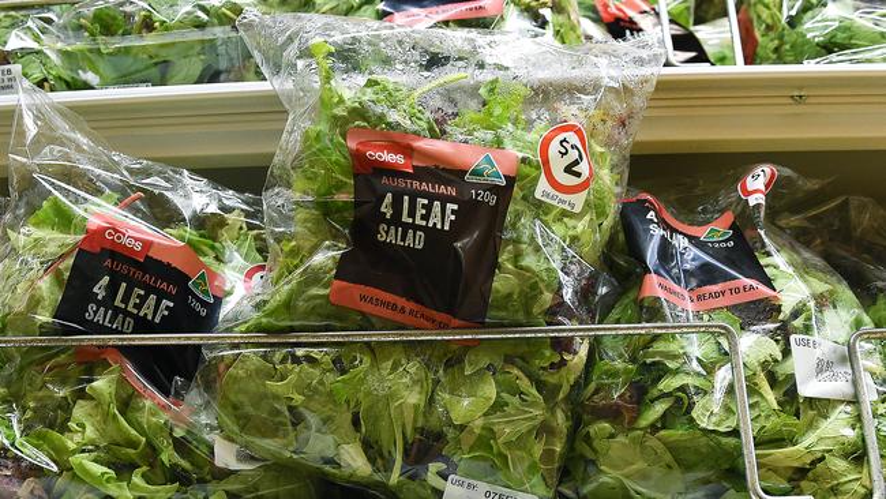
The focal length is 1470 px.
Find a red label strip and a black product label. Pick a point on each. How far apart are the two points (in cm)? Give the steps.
Red label strip: pixel (391, 307), depth: about 84.3 cm
Black product label: pixel (424, 228), depth: about 83.6 cm
Offset across the image: about 4.9 cm
Depth offset = 84.3 - 83.6 = 0.7 cm
Distance = sqrt(offset across the image^2 + depth offset^2) = sqrt(4.9^2 + 0.7^2) = 4.9 cm
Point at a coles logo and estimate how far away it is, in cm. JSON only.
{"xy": [382, 156], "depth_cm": 84.0}
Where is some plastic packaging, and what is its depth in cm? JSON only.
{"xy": [443, 175], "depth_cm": 84.0}
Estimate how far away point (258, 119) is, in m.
0.986
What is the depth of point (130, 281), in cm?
90.8
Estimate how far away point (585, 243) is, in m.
0.870
